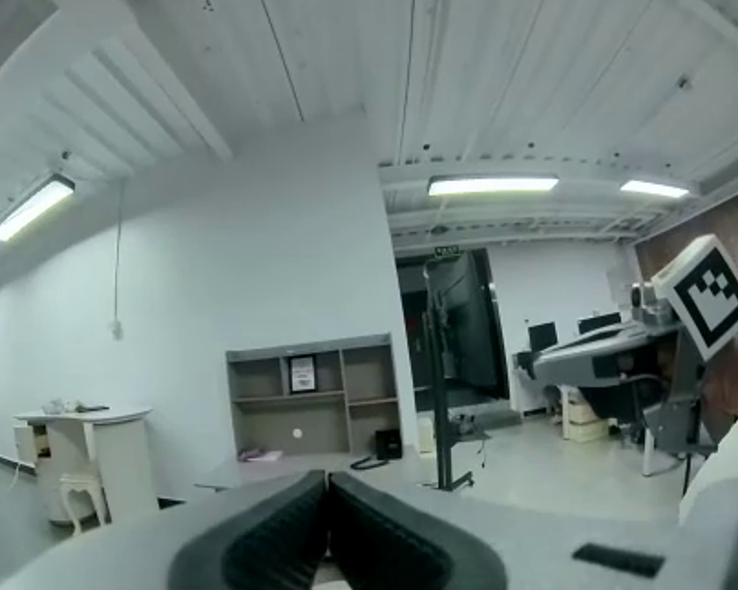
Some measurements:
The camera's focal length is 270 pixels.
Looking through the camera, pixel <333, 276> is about 156.1 cm away.
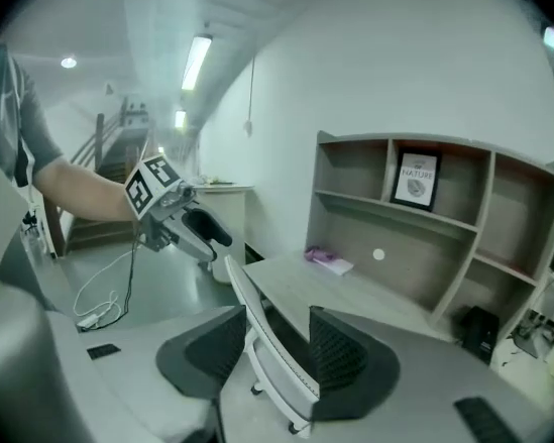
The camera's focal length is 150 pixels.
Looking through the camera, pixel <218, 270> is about 116.4 cm away.
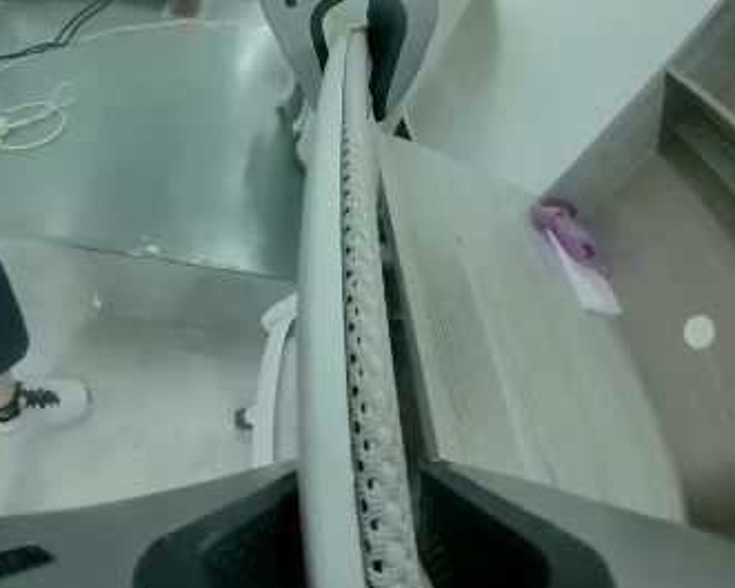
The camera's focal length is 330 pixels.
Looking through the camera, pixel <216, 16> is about 170.3 cm away.
